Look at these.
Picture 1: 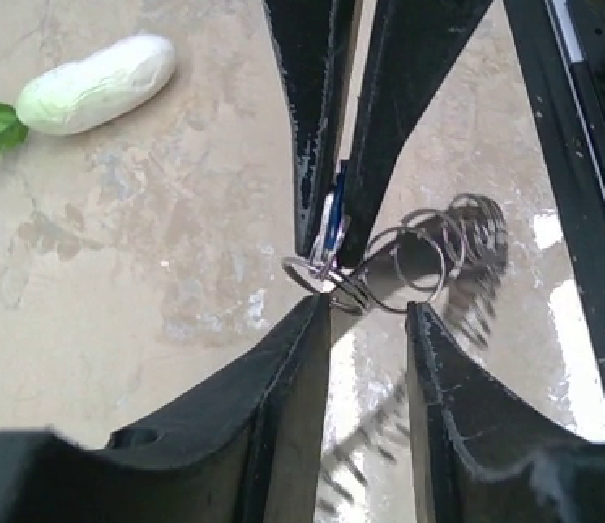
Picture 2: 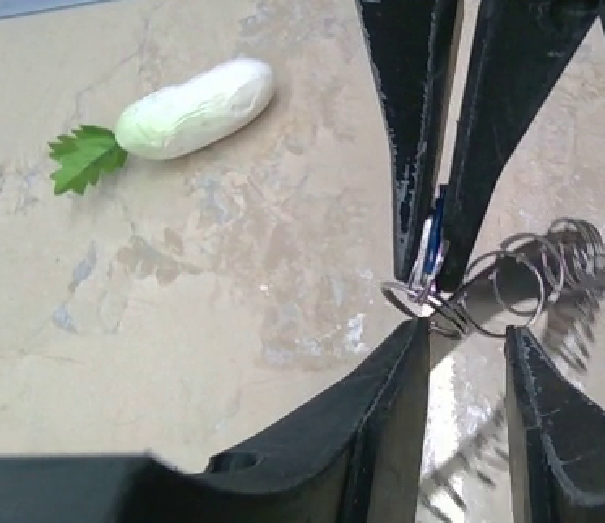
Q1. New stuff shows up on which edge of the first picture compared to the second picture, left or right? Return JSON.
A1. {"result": "right"}

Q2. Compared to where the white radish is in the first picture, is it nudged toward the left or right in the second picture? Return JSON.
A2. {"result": "right"}

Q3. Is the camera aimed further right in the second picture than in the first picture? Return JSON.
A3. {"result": "no"}

